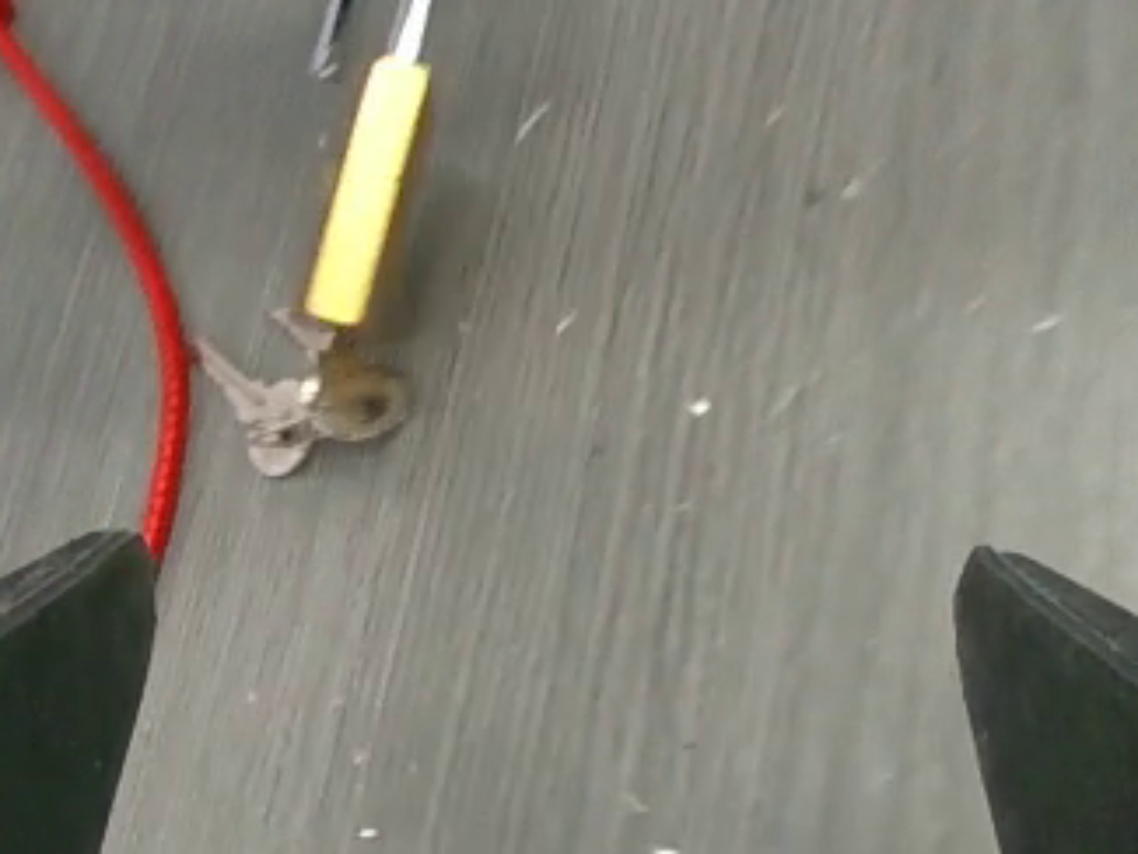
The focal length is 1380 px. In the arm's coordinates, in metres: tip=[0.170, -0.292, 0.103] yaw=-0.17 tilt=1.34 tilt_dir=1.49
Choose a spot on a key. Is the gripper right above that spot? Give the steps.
Key: pixel (278, 439)
Spot straight below the gripper: (755, 730)
Offset right in the image ≈ -0.094 m
Offset up in the image ≈ 0.065 m
Image right, in the arm's axes = (cos(yaw), sin(yaw)) = (cos(-0.17), sin(-0.17)) = (0.986, -0.169)
Image up, in the arm's axes = (-sin(yaw), cos(yaw)) = (0.169, 0.986)
Move = offset right × image right + offset up × image up = -0.094 × (0.986, -0.169) + 0.065 × (0.169, 0.986) = (-0.082, 0.080) m
Goal = tip + move = (0.170, -0.292) + (-0.082, 0.080) = (0.088, -0.212) m
Distance to move = √((-0.082)² + 0.080²) = 0.115 m
Lined up (within 0.02 m)? 0.115 ≥ 0.02, so no
